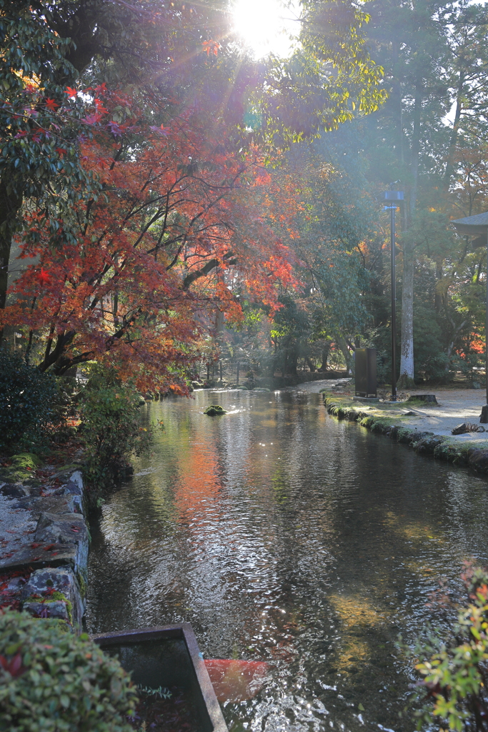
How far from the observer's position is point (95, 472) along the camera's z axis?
27.6 feet

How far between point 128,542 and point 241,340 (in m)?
35.9

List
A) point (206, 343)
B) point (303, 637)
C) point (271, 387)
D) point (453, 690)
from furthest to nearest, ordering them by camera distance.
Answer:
point (271, 387)
point (206, 343)
point (303, 637)
point (453, 690)

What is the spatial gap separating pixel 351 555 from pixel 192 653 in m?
3.07

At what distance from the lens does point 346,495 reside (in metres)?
8.66

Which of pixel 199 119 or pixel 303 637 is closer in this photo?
pixel 303 637

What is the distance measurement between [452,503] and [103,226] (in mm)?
7009

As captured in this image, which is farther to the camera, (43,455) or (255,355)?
(255,355)

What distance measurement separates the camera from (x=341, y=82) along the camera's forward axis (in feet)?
31.2

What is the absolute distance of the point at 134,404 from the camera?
30.7 feet

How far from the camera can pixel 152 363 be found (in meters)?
8.76

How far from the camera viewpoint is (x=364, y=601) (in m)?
4.98

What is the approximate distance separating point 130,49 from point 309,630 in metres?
8.98

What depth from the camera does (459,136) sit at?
29.1m

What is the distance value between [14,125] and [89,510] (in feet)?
17.2

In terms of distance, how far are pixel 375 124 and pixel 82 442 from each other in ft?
82.2

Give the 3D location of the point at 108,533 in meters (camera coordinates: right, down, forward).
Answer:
(-1.80, 2.23, 7.03)

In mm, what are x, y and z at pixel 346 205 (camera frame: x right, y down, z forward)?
(3612, -5630, 18531)

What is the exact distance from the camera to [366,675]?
385cm

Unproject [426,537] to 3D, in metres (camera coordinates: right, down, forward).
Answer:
(2.28, 2.14, 6.57)

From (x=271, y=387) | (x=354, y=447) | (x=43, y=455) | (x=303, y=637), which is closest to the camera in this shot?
(x=303, y=637)

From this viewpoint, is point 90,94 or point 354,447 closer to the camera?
point 90,94

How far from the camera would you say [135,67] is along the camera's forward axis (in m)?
9.05
